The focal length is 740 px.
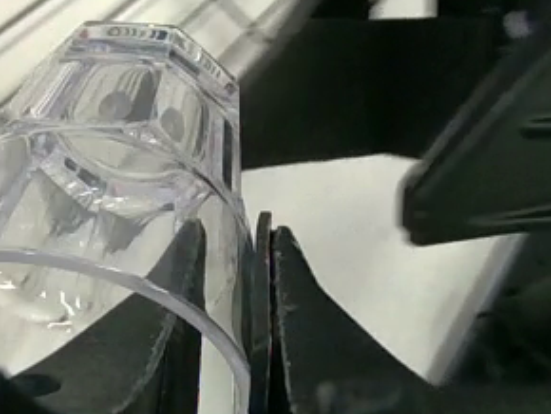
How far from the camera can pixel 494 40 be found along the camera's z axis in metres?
0.225

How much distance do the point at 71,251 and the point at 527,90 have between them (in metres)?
0.107

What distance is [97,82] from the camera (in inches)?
5.25

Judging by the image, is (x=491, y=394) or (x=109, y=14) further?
(x=109, y=14)

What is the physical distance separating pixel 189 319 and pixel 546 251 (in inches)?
19.86

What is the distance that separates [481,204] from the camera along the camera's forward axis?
6.27 inches

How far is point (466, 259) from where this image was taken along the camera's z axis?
0.529 metres

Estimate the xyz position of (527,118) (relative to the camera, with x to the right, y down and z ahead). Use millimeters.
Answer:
(55, -19, 161)

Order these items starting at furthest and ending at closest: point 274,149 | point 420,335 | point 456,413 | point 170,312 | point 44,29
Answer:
point 420,335 → point 44,29 → point 274,149 → point 170,312 → point 456,413

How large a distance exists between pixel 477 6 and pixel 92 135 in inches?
6.30

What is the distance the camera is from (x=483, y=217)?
0.160 m

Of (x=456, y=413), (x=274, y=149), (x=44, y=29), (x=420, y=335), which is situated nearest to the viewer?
(x=456, y=413)

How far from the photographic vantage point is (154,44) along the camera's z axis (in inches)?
5.97

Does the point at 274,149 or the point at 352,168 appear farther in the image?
the point at 352,168

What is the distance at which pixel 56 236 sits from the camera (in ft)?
0.328

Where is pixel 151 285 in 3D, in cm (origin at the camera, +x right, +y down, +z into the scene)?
(-1.6, 1.0, 9.9)

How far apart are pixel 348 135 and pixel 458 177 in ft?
0.353

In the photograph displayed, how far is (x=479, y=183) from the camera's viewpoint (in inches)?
6.21

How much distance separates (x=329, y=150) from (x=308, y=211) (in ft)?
0.703

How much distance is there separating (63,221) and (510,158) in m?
0.100

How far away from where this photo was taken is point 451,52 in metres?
0.235

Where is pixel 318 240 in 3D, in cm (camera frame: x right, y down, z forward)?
(2.7, 2.0, 46.6)

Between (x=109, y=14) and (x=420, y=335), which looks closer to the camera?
(x=109, y=14)
